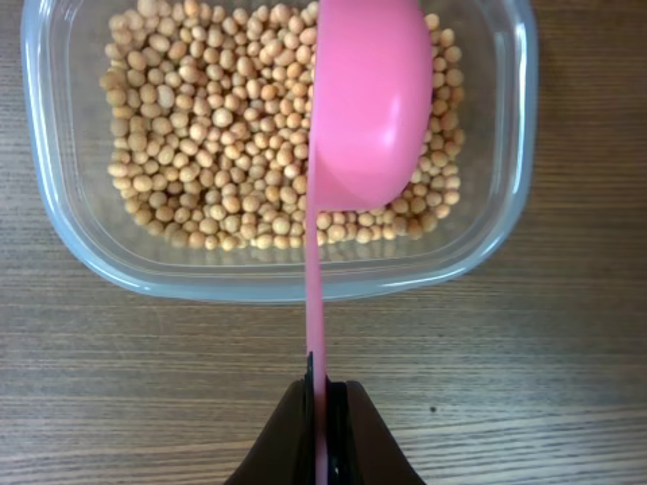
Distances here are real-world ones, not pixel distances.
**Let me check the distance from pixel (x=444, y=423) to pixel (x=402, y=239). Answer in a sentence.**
The segment joining pixel (x=444, y=423) and pixel (x=402, y=239) has a length of 5.1 inches.

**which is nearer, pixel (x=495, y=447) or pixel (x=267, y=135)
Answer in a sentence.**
Comparing pixel (x=495, y=447) with pixel (x=267, y=135), the nearer to the camera is pixel (x=267, y=135).

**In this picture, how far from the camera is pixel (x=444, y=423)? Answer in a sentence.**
From the viewpoint of this photo, pixel (x=444, y=423) is 9.6 inches away.

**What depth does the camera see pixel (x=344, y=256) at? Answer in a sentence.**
Relative to the camera, pixel (x=344, y=256) sits at a depth of 6.6 inches.

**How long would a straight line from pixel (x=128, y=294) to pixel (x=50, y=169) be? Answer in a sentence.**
The distance from pixel (x=128, y=294) to pixel (x=50, y=169) is 3.8 inches.

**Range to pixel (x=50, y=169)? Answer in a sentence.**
From the viewpoint of this photo, pixel (x=50, y=169) is 5.1 inches away.

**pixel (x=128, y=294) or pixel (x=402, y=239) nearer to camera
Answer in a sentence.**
Between pixel (x=402, y=239) and pixel (x=128, y=294), the nearer to the camera turns out to be pixel (x=402, y=239).

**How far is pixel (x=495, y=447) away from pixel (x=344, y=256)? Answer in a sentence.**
Measured in 3D, the distance from pixel (x=495, y=447) to pixel (x=344, y=256) is 6.7 inches.

